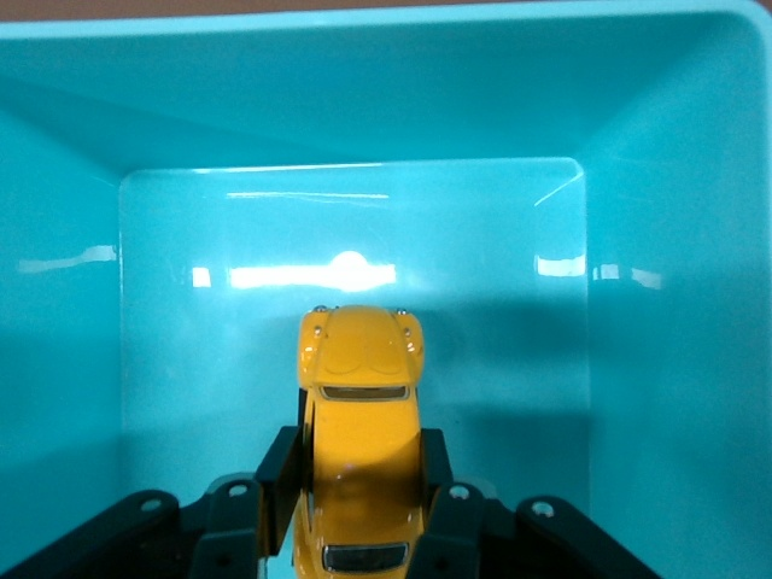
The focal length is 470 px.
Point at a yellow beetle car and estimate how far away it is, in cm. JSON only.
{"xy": [360, 356], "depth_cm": 14.8}
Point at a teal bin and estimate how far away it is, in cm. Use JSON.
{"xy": [537, 177], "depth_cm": 21.7}
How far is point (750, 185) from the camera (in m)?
0.12
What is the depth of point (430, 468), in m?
0.13
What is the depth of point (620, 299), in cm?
19.0
